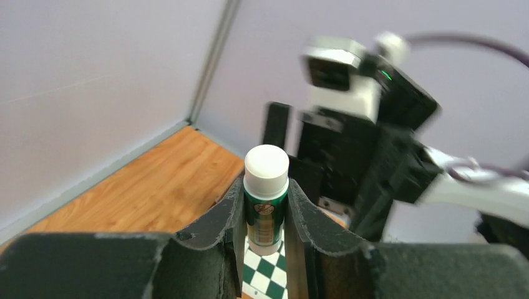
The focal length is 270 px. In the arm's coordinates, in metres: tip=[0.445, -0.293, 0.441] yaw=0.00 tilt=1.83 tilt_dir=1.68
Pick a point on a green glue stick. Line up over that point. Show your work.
Green glue stick: pixel (266, 205)
Spot straight below the gripper: below the image
Offset right in the image ~ -0.006 m
Offset up in the image ~ -0.032 m (measured in the arm's xy plane; from this camera angle, the point appears above the landing spot)
Image right, in the arm's axes = (cos(yaw), sin(yaw)) = (cos(0.00), sin(0.00)) = (1.000, 0.000)
Image up, in the arm's axes = (-sin(yaw), cos(yaw)) = (0.000, 1.000)
Move = offset right * image right + offset up * image up = -0.006 * (1.000, 0.000) + (-0.032) * (0.000, 1.000) = (-0.006, -0.032) m
Target = tip + move = (0.445, -0.293) + (-0.006, -0.032) = (0.439, -0.325) m
Distance to move = sqrt((-0.006)**2 + (-0.032)**2) = 0.033 m
Lined up before moving (within 0.02 m)? 0.033 >= 0.02, so no
